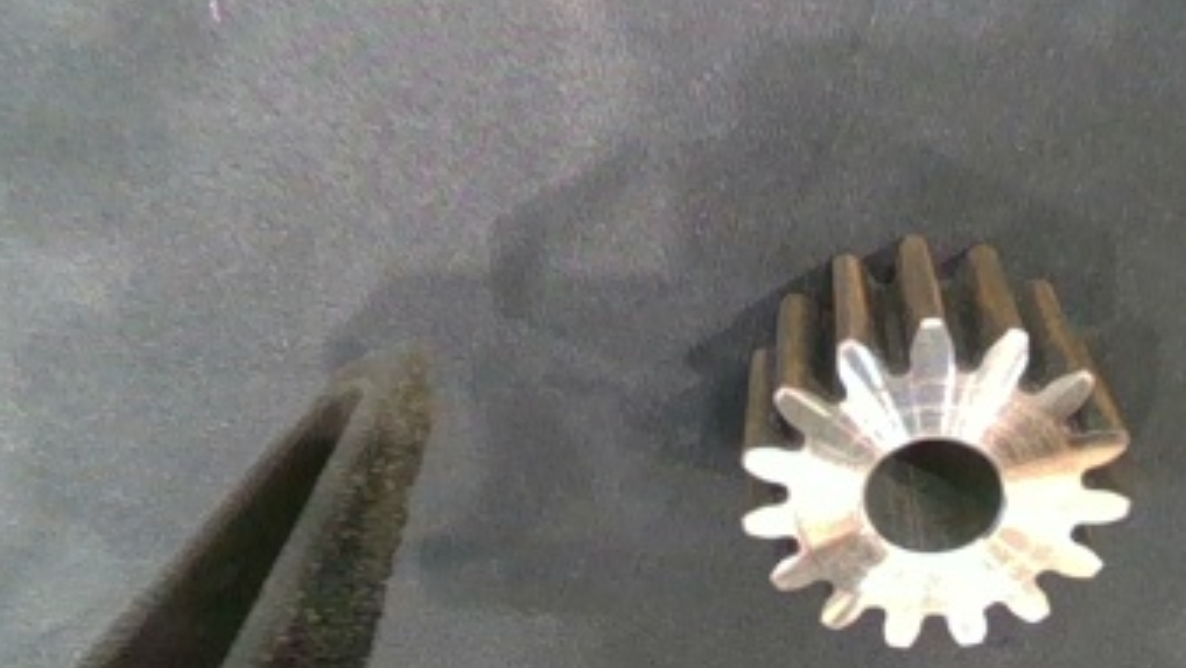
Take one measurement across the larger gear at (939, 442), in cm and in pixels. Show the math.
Actual span ≈ 4.0 cm
Opposite edges: (746, 442), (1128, 442)
Span in pixels = 1128 - 746 = 382 px
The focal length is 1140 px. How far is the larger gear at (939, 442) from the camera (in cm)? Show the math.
Distance from the camera = focal length × actual span / span in pixels = 1140 × 4.0 / 382 = 11.9 cm
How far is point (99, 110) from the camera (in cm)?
13.4
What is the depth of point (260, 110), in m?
0.133
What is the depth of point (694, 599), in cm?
16.5
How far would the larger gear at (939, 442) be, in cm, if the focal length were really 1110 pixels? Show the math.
Distance from the camera = focal length × actual span / span in pixels = 1110 × 4.0 / 382 = 11.6 cm
